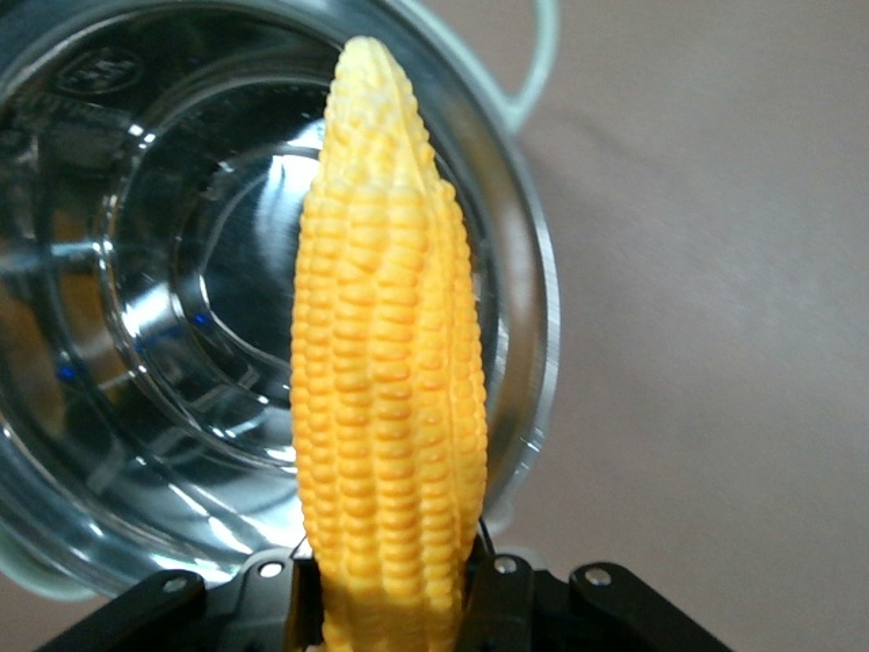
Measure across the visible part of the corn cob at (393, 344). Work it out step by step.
Physical span ~ 4.1 cm
Endpoints: (291, 344), (479, 344)
Span in pixels = 479 - 291 = 188 px
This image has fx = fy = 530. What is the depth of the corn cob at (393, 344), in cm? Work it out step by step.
Distance from the camera = focal length * physical span / span in pixels = 530 * 4.1 / 188 = 11.6 cm
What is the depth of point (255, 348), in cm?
30.4
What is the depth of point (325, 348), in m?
0.106
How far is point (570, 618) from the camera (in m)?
0.105
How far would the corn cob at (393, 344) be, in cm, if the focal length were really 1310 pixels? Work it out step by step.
Distance from the camera = focal length * physical span / span in pixels = 1310 * 4.1 / 188 = 28.6 cm
